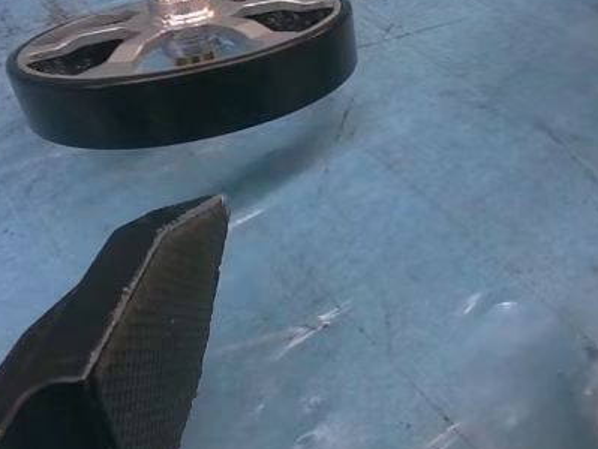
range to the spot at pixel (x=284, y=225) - 13.9 cm
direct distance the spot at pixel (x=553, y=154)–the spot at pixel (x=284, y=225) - 7.2 cm
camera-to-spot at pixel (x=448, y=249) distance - 13.0 cm
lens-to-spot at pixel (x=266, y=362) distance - 11.7 cm
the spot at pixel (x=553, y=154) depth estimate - 14.6 cm
